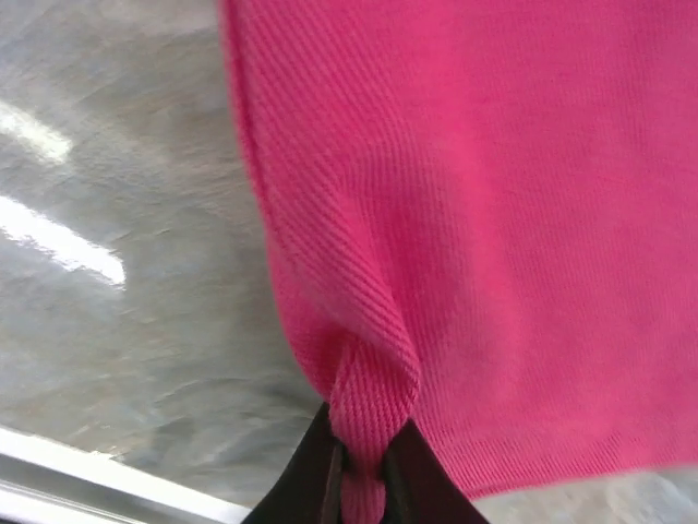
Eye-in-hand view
Guess how far the pink cloth at (491,218) is from the lens. Use cm. -> approx. 10.0cm
Estimate, in the real 3D scene, the distance from point (529,188) to point (96,428). Use cm. -> approx. 11.3cm
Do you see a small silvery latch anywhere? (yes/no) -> no
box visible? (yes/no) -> no
Depth of point (28,338) from the viewer? Use cm. -> approx. 8.5cm
